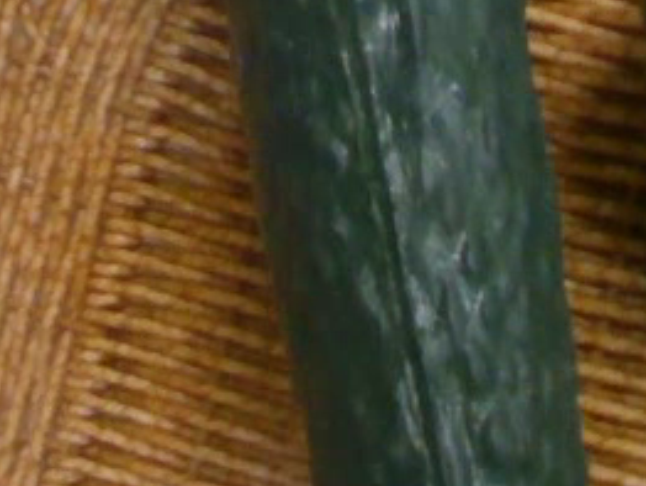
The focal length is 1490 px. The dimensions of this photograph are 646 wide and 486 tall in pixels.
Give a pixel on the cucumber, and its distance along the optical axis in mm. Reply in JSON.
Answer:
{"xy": [400, 272], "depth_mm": 154}

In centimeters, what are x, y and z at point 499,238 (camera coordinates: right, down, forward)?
(1.8, 0.0, 15.6)

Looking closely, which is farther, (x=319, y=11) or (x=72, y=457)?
(x=72, y=457)

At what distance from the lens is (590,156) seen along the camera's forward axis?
244mm

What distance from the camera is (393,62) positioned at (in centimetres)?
15.5

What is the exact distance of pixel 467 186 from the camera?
0.155 meters

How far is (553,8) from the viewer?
0.249 m

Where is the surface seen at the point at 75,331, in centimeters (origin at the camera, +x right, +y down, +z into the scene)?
(-4.3, 1.5, 25.5)

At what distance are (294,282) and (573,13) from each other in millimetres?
105

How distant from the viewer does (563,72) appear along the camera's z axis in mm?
247

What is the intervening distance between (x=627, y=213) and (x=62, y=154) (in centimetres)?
9.4

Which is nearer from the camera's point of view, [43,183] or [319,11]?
[319,11]

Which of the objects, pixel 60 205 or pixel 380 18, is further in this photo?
pixel 60 205

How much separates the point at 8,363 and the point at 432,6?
0.124 meters

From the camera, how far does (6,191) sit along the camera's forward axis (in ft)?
0.834

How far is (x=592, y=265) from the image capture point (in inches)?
9.48

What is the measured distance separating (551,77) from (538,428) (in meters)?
0.103

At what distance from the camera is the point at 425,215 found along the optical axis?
0.154m
